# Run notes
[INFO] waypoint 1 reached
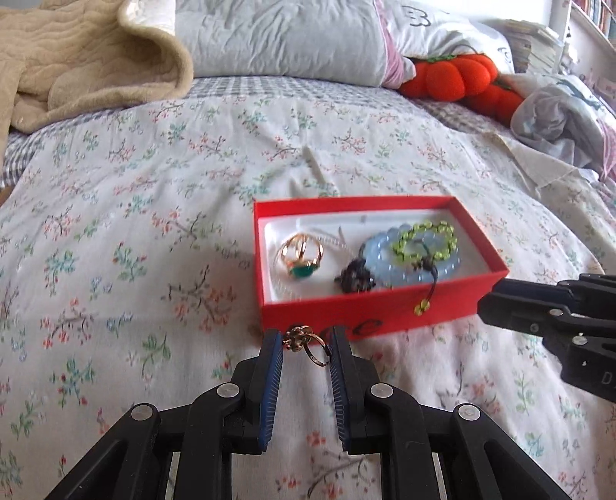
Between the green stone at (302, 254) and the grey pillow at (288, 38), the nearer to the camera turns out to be the green stone.
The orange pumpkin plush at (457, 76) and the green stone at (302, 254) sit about 82 centimetres from each other.
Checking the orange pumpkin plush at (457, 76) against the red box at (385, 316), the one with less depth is the red box.
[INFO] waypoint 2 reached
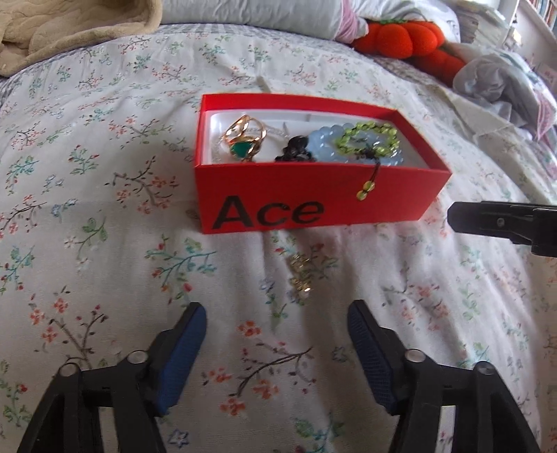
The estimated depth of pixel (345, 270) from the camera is 16 centimetres.
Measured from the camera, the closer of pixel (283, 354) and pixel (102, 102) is pixel (283, 354).
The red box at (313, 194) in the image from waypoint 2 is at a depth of 15 centimetres.
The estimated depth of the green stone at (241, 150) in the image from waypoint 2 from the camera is 16 centimetres.
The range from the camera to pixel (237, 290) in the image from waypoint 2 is 15 centimetres.
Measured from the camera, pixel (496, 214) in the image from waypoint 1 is 33 centimetres away.
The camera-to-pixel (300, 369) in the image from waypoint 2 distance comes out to 12 centimetres.
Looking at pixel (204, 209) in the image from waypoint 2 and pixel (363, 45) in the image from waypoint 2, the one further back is pixel (363, 45) in the image from waypoint 2.
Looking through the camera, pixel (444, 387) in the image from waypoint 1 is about 17 centimetres away.
